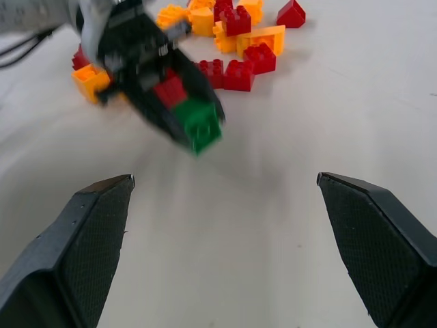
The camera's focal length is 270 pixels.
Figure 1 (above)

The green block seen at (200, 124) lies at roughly 197 mm from the camera.
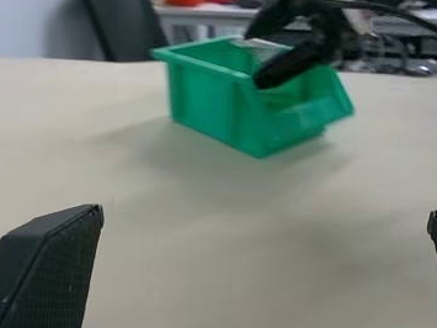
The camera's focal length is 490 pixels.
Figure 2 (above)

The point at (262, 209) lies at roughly 384 mm from the camera.
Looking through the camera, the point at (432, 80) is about 701 mm away.
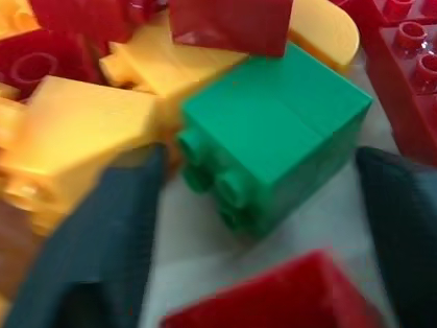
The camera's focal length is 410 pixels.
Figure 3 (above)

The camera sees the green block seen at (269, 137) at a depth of 98 mm.
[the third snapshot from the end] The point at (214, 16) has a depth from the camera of 388 mm.
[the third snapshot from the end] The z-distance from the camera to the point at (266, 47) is 326 mm.
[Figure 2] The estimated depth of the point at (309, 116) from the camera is 454 mm.
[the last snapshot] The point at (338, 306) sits 71 mm from the camera.
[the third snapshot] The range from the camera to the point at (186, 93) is 108 mm.
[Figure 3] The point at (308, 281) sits 78 mm from the camera.
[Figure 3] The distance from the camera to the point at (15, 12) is 132 mm.
